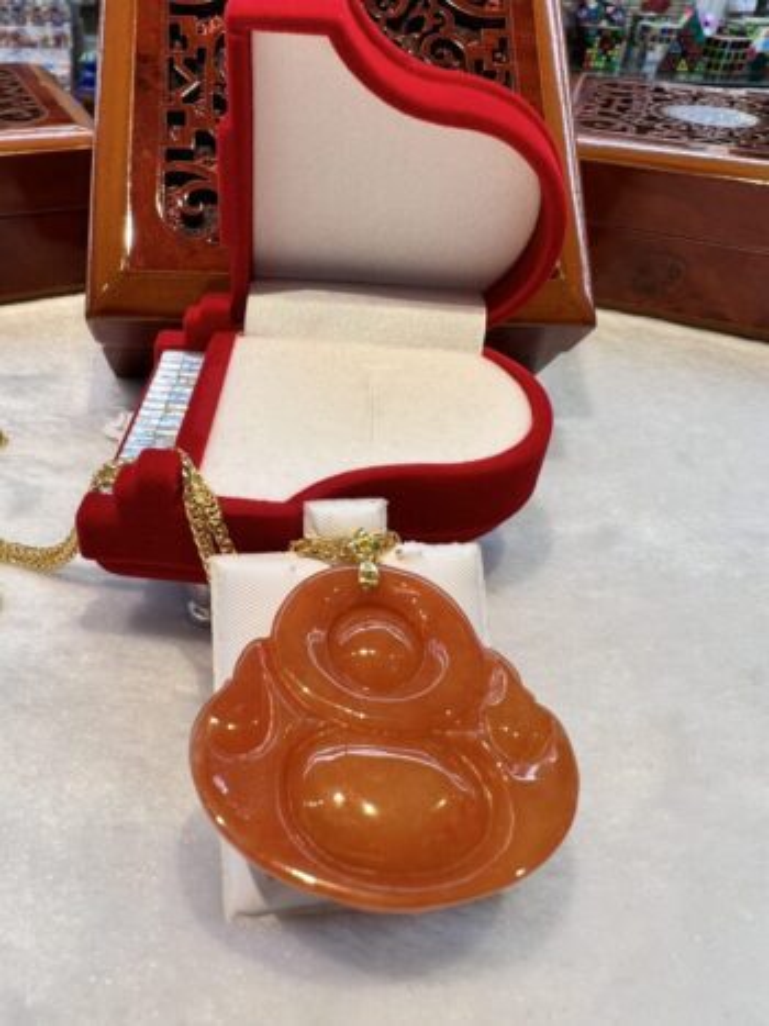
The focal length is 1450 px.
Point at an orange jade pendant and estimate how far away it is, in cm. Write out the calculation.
Location: (381, 752)
Edges: (227, 686), (565, 827)
Size in pixels = √((565 − 227)² + (827 − 686)²) = 366 px
Physical size ≈ 4.9 cm
Depth = focal length × physical size / size in pixels = 1450 × 4.9 / 366 = 19.4 cm
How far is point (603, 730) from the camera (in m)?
0.235
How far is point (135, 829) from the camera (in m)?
0.212
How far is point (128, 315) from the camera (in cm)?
27.4
